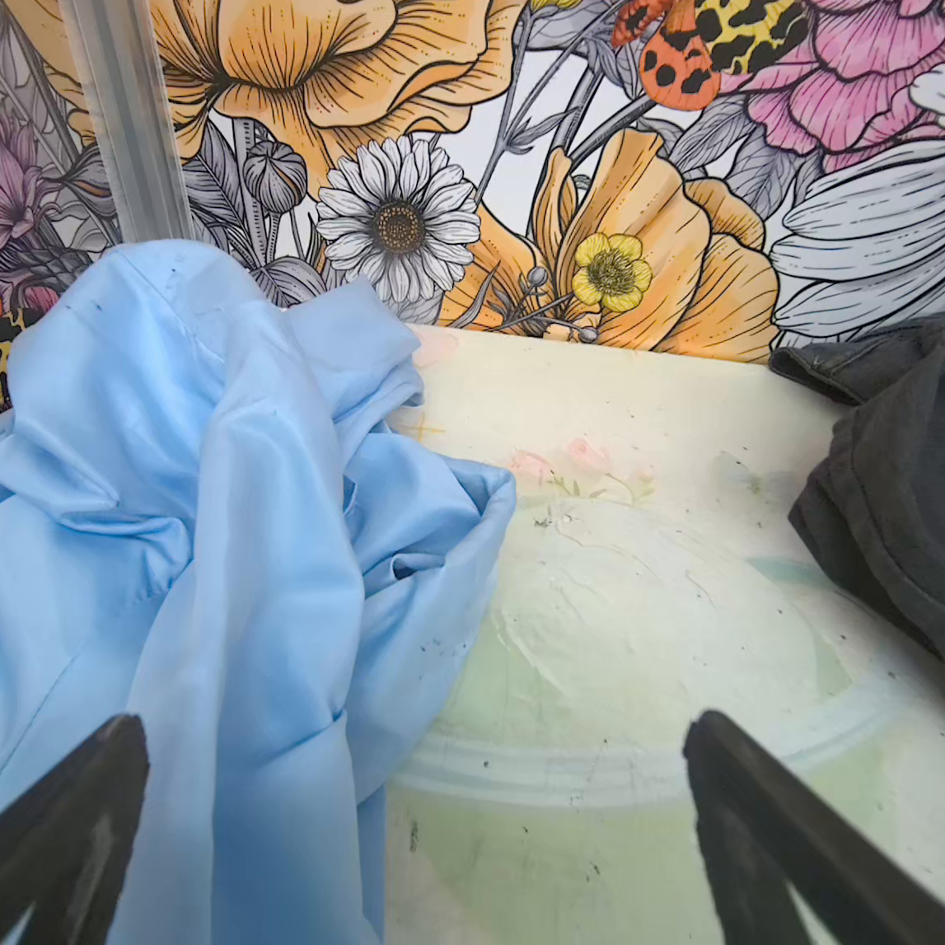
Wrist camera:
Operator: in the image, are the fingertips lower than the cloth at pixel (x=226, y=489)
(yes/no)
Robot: yes
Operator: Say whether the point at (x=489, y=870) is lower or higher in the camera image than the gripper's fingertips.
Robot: lower
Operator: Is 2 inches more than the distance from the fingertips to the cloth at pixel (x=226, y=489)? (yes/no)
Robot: no
